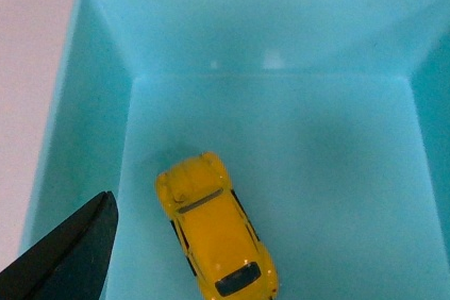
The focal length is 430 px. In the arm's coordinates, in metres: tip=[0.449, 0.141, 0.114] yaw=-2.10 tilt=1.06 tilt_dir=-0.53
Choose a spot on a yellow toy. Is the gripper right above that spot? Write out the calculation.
Yellow toy: at (230, 262)
Going straight down, the gripper lands at: (255, 287)
Gap right in the picture: about -0.014 m
Gap up in the picture: about 0.013 m
Picture right, in the arm's axes = (cos(yaw), sin(yaw)) = (cos(-2.10), sin(-2.10)) = (-0.505, -0.863)
Picture up, in the arm's axes = (-sin(yaw), cos(yaw)) = (0.863, -0.505)
Move = gap right * picture right + gap up * picture up = -0.014 * (-0.505, -0.863) + 0.013 * (0.863, -0.505) = (0.018, 0.006) m
New position = tip + move = (0.449, 0.141) + (0.018, 0.006) = (0.467, 0.147) m
Length of the move = sqrt(0.018^2 + 0.006^2) = 0.019 m
Lined up (within 0.02 m)? 0.019 < 0.02, so yes
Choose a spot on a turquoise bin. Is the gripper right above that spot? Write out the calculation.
Turquoise bin: at (353, 102)
Going straight down, the gripper lands at: (255, 287)
Gap right in the picture: about 0.080 m
Gap up in the picture: about 0.142 m
Picture right, in the arm's axes = (cos(yaw), sin(yaw)) = (cos(-2.10), sin(-2.10)) = (-0.505, -0.863)
Picture up, in the arm's axes = (-sin(yaw), cos(yaw)) = (0.863, -0.505)
Move = gap right * picture right + gap up * picture up = 0.080 * (-0.505, -0.863) + 0.142 * (0.863, -0.505) = (0.082, -0.141) m
New position = tip + move = (0.449, 0.141) + (0.082, -0.141) = (0.531, 0.000) m
Length of the move = sqrt(0.082^2 + (-0.141)^2) = 0.163 m
Lined up (within 0.02 m)? 0.163 >= 0.02, so no
